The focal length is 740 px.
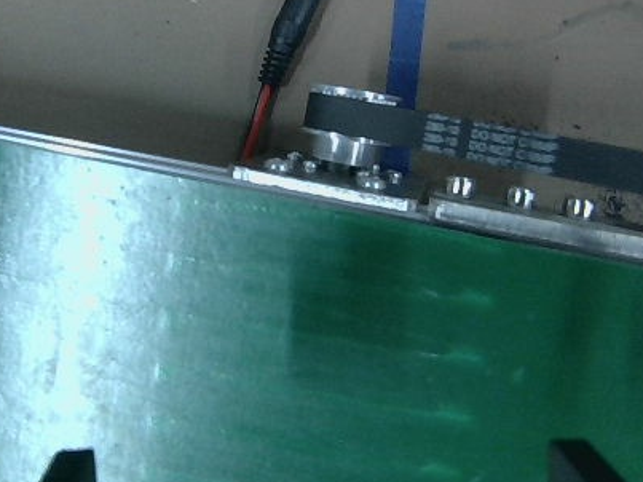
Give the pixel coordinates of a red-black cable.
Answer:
(297,26)

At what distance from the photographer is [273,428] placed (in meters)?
0.196

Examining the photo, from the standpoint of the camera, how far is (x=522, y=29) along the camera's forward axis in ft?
0.773

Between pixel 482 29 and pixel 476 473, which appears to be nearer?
pixel 476 473

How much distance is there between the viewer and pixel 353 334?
0.189m

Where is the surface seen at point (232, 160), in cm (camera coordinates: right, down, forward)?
(-3.1, -2.8, 25.6)

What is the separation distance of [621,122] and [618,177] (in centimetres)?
6.9

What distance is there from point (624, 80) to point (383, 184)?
0.098 m

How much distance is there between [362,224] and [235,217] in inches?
1.29

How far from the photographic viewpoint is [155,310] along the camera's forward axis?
19.6 cm

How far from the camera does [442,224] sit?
0.594 feet

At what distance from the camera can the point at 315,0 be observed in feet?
0.775

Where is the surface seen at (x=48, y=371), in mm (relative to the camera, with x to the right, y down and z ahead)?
(-76, 36, 204)

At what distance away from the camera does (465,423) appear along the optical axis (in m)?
0.188

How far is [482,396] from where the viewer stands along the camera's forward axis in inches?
7.34

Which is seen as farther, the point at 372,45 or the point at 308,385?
the point at 372,45

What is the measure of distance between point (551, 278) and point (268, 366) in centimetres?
7.3

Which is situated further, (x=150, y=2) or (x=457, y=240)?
(x=150, y=2)
